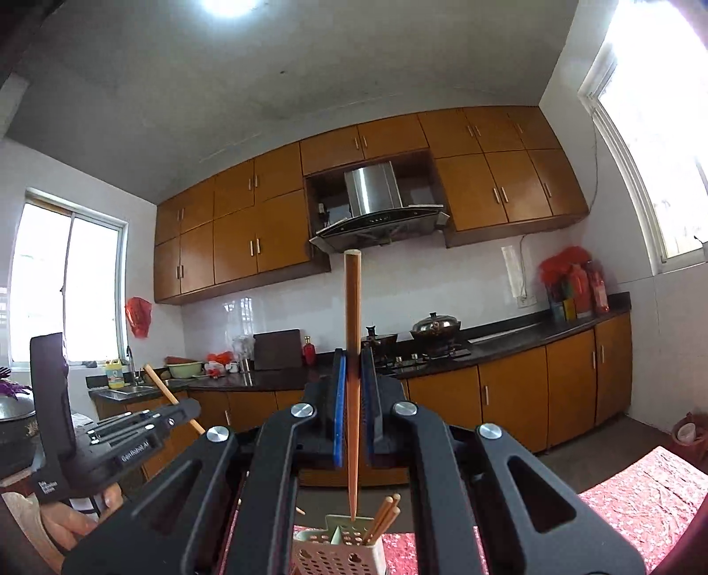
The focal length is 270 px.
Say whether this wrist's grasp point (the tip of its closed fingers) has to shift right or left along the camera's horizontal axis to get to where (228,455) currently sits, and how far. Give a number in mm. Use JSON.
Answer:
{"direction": "left", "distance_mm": 34}

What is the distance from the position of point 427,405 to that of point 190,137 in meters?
2.62

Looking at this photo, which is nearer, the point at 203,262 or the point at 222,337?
the point at 203,262

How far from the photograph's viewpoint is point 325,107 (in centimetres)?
184.7

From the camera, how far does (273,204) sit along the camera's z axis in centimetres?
184.1

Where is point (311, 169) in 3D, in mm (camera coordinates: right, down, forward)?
(-296, -840, 1810)

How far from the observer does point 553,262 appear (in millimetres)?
1624

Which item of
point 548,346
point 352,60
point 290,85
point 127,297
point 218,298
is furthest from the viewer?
point 218,298

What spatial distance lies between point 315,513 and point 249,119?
278.0 centimetres

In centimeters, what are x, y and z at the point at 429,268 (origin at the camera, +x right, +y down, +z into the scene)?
(55.0, -13.9, 193.5)

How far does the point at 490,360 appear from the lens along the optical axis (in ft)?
4.11

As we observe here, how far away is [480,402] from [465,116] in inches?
75.64

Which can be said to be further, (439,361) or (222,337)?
(222,337)

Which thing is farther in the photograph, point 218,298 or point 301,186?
point 218,298

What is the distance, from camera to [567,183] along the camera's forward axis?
1411mm

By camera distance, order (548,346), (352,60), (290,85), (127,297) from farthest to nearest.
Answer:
(127,297)
(290,85)
(352,60)
(548,346)

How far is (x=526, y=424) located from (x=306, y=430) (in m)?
1.64

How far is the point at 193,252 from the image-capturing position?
6.466ft

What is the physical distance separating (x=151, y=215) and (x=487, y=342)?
3.10 metres

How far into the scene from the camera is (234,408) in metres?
1.51

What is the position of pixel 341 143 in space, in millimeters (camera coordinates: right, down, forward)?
(-86, -1038, 1787)

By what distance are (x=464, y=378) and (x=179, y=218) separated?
8.335 feet

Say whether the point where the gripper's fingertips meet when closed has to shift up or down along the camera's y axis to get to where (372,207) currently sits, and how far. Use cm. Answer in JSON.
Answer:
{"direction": "up", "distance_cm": 56.3}

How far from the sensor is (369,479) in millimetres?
1320

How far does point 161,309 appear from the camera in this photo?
2.12 meters

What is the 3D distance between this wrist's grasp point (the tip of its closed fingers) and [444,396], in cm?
135.2

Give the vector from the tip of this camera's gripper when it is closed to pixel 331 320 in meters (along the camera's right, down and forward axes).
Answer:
(-0.167, 0.215, 1.912)
